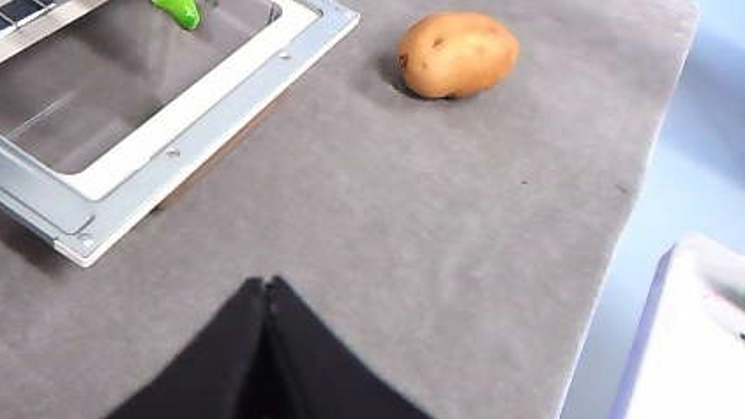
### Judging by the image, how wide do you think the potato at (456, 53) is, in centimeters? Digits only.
6.0

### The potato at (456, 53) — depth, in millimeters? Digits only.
565

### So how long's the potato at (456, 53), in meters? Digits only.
0.089

